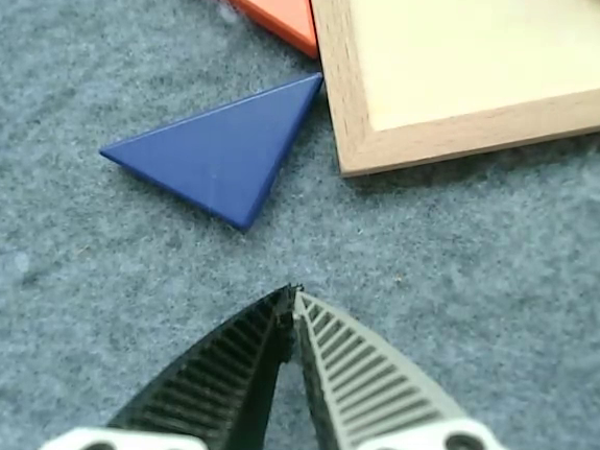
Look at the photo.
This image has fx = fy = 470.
Prompt: Where along the depth axis is point (549, 413), counting from the camera? Tell me briefly.
Response: I'd estimate 124 mm.

Prompt: Tell me the distance between the camera and the dark blue triangle at (218, 157). Tell me briefly.
Response: 129 mm, roughly.

Prompt: Give an estimate of the distance between point (381, 353) and the dark blue triangle at (218, 157). Tell me briefly.
Response: It comes to 67 mm.

Prompt: What's the depth of point (253, 237) in this frame? Tell me briefly.
Response: Approximately 137 mm.

